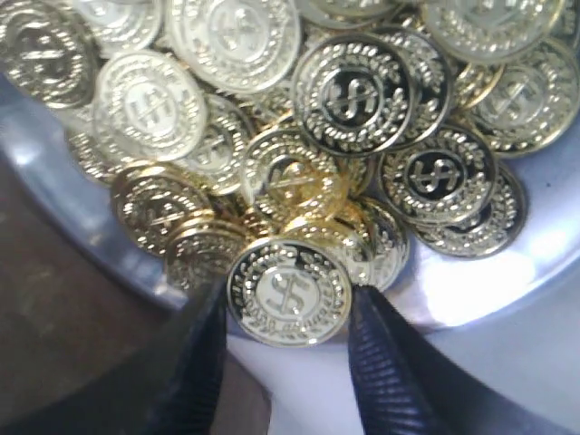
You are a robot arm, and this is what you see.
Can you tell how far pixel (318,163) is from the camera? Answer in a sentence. Pixel (318,163) sits about 13.4 centimetres away.
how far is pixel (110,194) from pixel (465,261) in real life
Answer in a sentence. That's roughly 12.1 centimetres.
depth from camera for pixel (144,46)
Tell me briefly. Around 13.1 centimetres.
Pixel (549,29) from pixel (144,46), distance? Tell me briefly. Approximately 10.7 centimetres.
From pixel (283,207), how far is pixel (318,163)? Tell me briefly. roughly 1.9 centimetres
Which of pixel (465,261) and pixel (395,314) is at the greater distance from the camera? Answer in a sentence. Pixel (465,261) is farther.
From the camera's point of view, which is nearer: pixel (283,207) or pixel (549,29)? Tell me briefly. Pixel (549,29).
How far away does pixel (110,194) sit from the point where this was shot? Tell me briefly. 15.4 centimetres or so.
